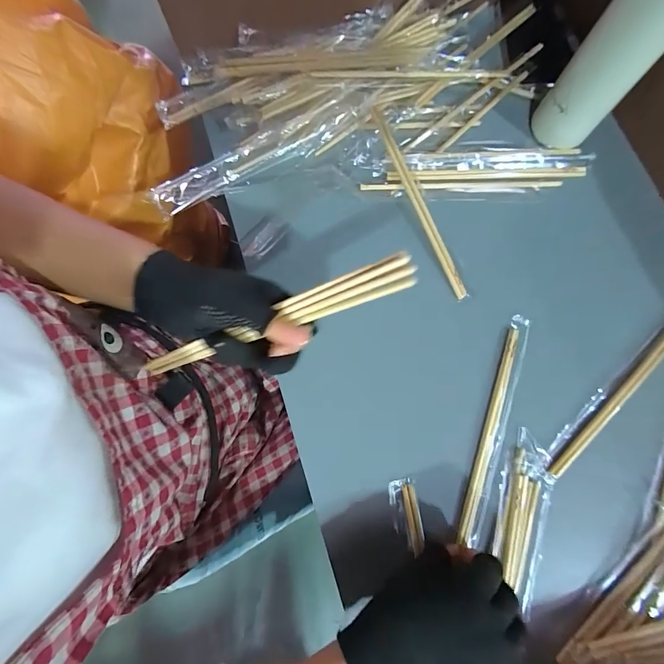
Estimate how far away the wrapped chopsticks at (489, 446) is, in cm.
35.6
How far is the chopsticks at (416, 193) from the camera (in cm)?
39.6
